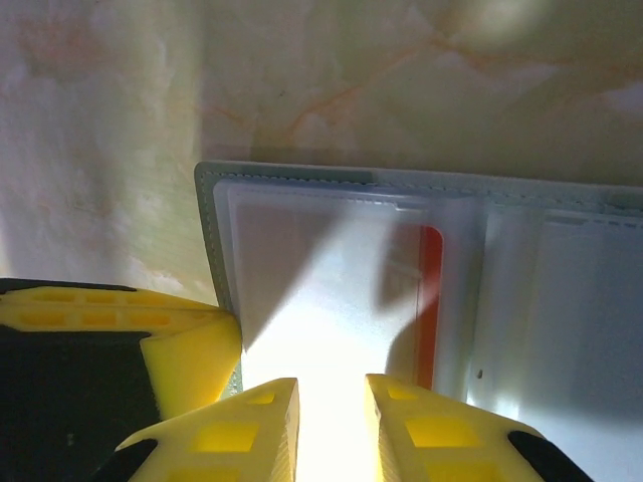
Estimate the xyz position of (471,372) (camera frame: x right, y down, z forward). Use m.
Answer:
(0.031, 0.028, 0.083)

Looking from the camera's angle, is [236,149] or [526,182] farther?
[236,149]

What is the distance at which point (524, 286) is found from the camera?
0.238ft

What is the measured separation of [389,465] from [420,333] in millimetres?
30

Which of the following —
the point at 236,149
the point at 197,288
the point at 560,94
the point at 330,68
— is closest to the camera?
the point at 560,94

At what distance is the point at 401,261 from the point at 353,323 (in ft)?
0.07

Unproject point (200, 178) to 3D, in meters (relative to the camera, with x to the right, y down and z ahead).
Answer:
(-0.040, -0.020, 0.126)

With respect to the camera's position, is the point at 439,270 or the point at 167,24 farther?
the point at 167,24

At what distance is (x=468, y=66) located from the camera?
75 millimetres

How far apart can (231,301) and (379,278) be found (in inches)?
2.10

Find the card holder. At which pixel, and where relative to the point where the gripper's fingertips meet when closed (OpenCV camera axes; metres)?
(216, 252), offset (-0.035, -0.033, 0.029)

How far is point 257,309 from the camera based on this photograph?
0.367 feet

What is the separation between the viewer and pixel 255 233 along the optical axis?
0.10 m

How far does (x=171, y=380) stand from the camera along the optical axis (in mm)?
95

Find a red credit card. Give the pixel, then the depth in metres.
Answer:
(431,302), 0.082 metres

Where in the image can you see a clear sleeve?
(322,272)

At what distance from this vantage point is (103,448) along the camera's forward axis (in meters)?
0.09

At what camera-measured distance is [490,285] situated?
0.08m

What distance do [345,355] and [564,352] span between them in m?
0.05

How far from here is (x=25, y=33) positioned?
0.16 m
